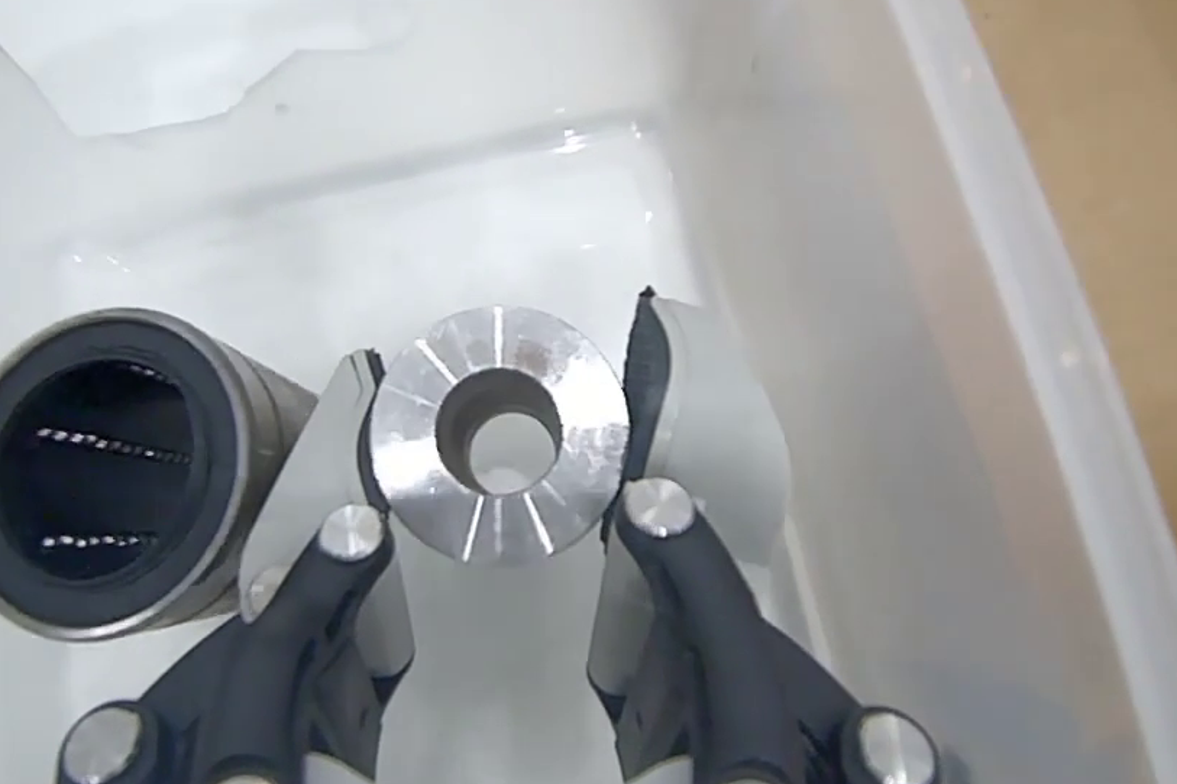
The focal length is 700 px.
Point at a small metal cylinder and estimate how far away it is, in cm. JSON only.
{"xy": [119, 460], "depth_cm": 12.7}
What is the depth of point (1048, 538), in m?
0.073
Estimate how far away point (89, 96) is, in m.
0.147
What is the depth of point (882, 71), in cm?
9.0
